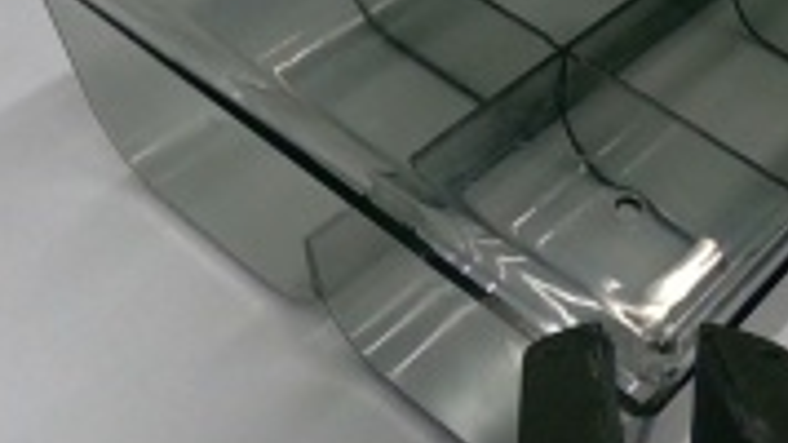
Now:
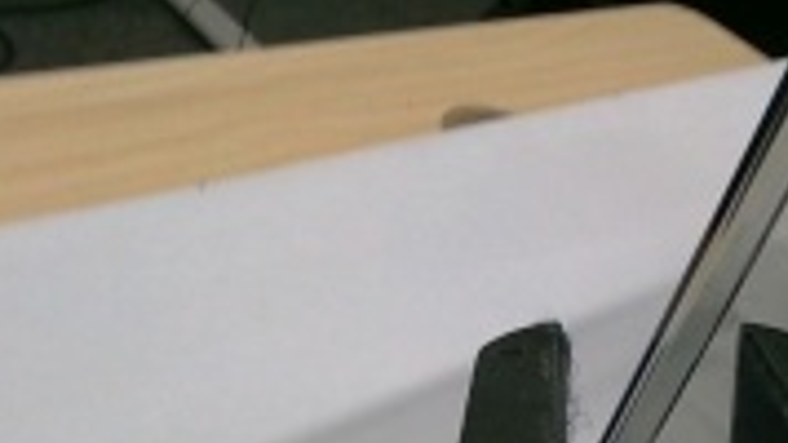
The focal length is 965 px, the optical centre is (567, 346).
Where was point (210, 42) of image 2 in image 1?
out of view
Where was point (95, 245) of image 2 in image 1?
out of view
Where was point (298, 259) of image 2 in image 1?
out of view
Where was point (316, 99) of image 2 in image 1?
out of view
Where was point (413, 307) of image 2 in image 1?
out of view
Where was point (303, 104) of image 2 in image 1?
out of view
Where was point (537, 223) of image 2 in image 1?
out of view
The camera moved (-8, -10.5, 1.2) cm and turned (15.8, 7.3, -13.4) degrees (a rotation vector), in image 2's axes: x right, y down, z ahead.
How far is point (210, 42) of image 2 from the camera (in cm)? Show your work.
In image 1: out of view, so can't triangulate
Depth by eye ~ 161.9 cm
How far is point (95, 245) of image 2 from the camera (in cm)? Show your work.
In image 1: out of view, so can't triangulate
Depth by eye ~ 25.4 cm
